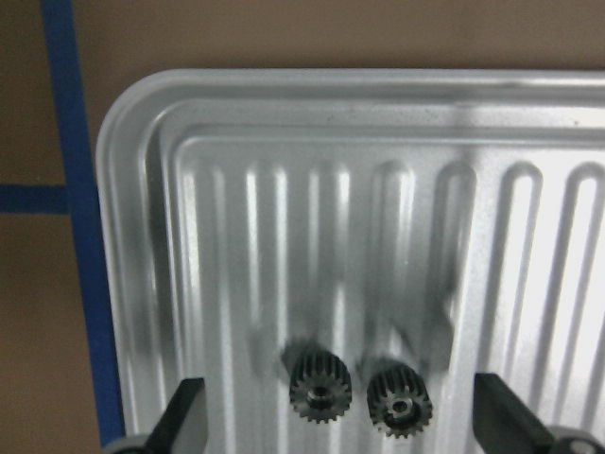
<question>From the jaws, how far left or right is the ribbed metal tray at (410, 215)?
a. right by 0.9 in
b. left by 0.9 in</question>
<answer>a.</answer>
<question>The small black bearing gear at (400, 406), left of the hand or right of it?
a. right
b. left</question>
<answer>a.</answer>
